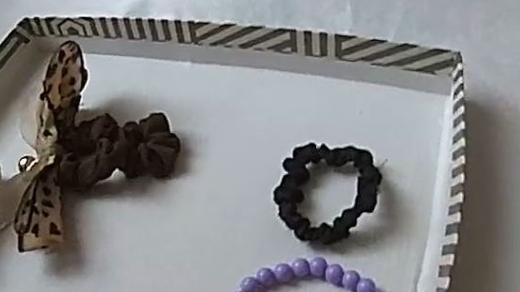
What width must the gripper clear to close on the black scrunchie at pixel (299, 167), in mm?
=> Around 55 mm across.
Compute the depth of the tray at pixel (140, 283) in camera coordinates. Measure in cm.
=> The camera is 30.2 cm from the tray at pixel (140, 283).
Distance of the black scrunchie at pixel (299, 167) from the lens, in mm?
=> 323 mm from the camera.
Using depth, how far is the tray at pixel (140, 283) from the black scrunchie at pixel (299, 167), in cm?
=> Estimated: 10.8 cm.
